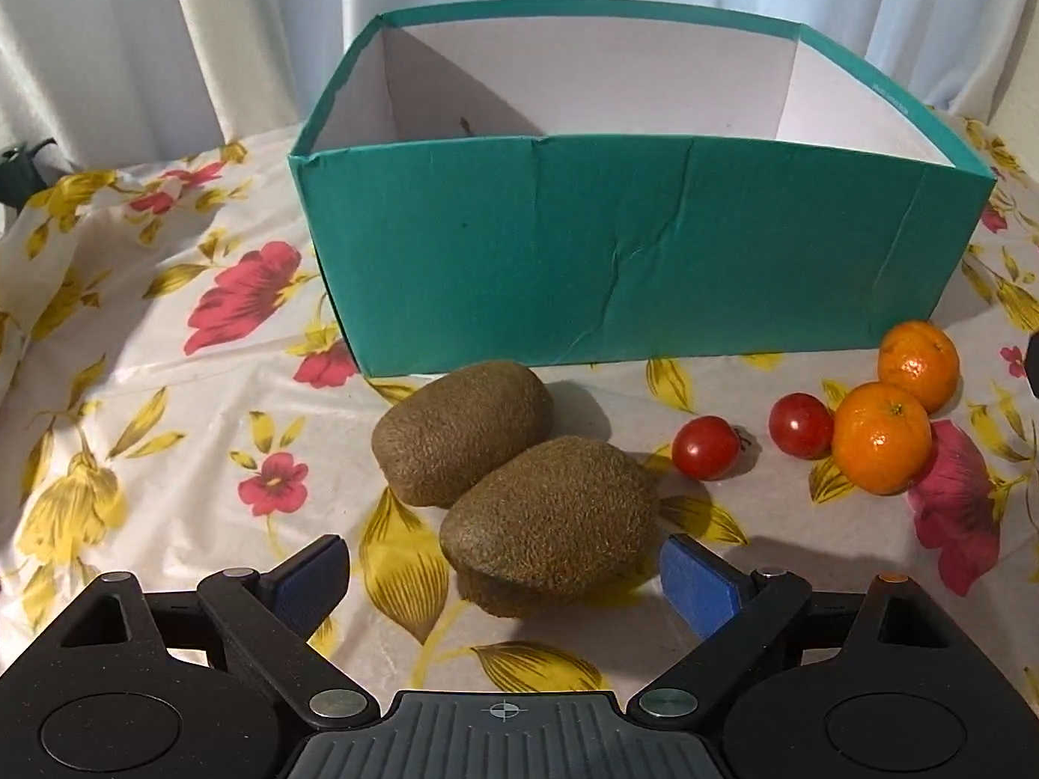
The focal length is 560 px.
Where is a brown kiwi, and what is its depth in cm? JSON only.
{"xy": [461, 426], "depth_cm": 18.5}
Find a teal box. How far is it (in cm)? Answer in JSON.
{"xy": [523, 179], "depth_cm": 16.5}
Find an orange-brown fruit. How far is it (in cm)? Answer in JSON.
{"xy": [881, 426], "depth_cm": 17.5}
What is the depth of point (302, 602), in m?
0.11
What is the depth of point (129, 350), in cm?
26.6
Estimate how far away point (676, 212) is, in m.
0.18
